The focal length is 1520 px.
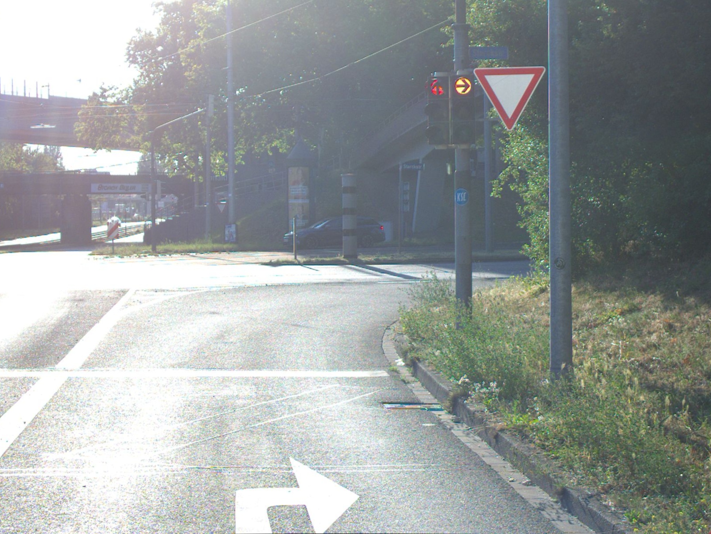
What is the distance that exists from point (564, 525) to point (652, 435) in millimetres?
1350

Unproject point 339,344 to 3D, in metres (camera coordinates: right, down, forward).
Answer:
(-0.19, 0.93, 18.35)

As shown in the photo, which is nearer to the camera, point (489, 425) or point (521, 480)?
point (521, 480)

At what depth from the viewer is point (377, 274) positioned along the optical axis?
119 ft

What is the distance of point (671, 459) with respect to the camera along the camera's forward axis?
8191 mm

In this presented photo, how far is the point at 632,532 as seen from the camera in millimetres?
7171

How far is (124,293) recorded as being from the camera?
28814mm

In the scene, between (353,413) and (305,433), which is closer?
(305,433)

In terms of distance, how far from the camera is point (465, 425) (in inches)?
455

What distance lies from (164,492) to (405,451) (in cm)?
216

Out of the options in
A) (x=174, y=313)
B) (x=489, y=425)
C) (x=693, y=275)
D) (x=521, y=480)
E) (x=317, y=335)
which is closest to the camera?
(x=521, y=480)

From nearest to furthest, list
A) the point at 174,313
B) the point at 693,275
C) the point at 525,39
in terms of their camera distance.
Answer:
the point at 693,275, the point at 525,39, the point at 174,313

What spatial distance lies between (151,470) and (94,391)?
421cm

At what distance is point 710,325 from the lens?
577 inches

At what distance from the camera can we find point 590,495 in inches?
320

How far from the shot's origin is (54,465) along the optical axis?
31.3 ft

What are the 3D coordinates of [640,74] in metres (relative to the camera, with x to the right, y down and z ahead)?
(3.42, -2.30, 18.30)

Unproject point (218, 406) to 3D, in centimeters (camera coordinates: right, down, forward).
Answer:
(-112, 113, 1245)

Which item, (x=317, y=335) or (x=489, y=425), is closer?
(x=489, y=425)

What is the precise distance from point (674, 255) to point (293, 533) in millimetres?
12363

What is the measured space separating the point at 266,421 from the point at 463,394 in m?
1.74

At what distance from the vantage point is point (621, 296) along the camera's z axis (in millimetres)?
18783

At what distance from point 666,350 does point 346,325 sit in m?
8.04
